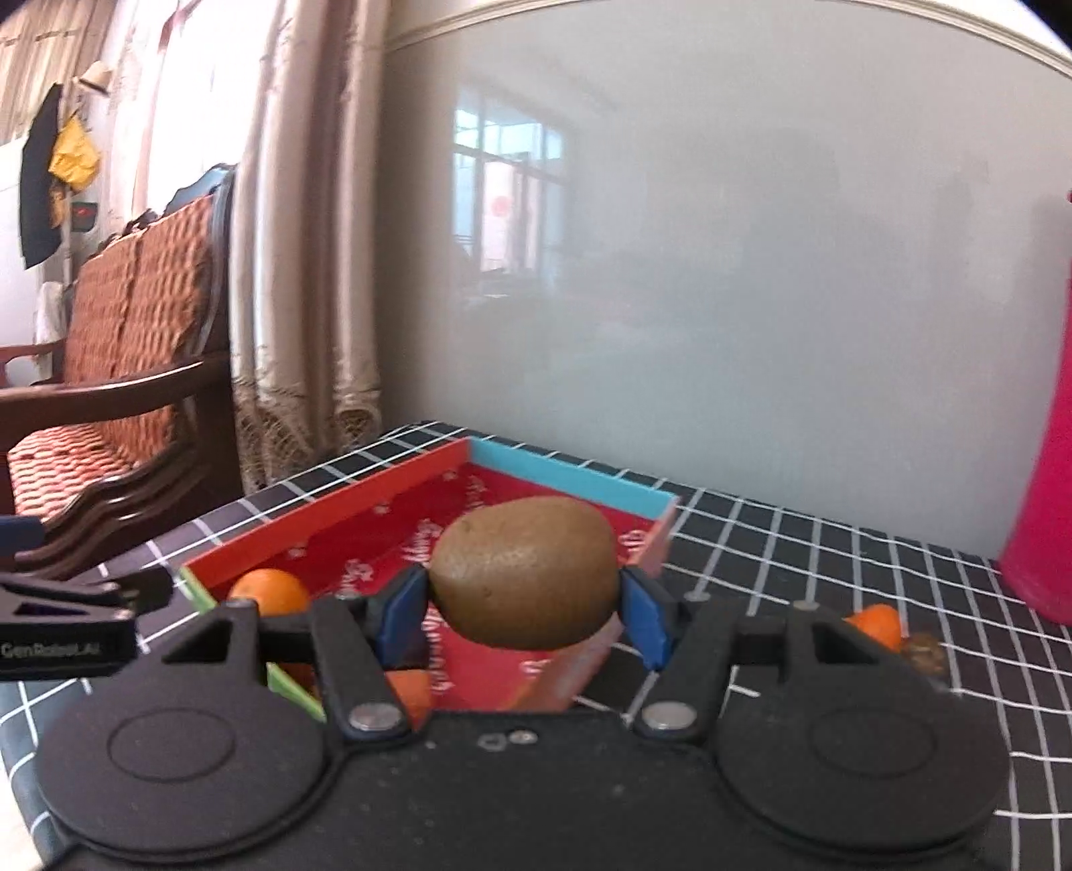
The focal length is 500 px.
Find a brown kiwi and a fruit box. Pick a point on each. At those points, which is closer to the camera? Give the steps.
Brown kiwi: pixel (522, 573), depth ≈ 11.8 cm
Fruit box: pixel (352, 539), depth ≈ 30.5 cm
Compare the depths: 11.8 < 30.5
Closer to the camera: brown kiwi
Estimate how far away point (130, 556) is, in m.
0.286
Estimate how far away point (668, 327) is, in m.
0.480
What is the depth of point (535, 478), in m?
0.370
